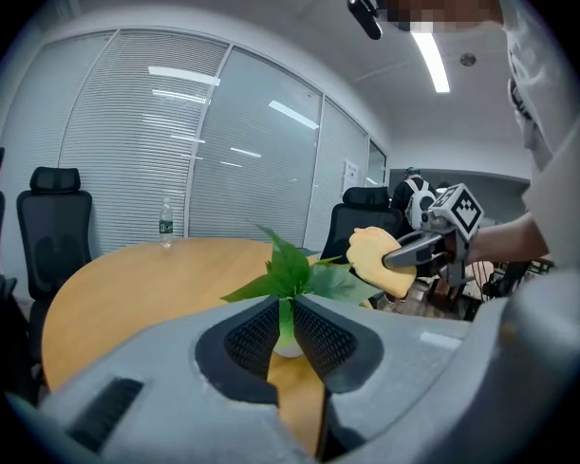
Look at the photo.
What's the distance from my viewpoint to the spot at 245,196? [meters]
Approximately 1.064 meters.

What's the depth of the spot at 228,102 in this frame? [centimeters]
Approximately 79.6 centimeters.

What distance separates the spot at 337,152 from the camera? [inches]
Approximately 61.7 inches.

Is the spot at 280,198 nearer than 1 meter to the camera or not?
No.

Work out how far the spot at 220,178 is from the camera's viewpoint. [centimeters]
Approximately 92.4 centimeters.

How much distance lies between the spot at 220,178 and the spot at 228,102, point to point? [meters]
Approximately 0.606 meters.

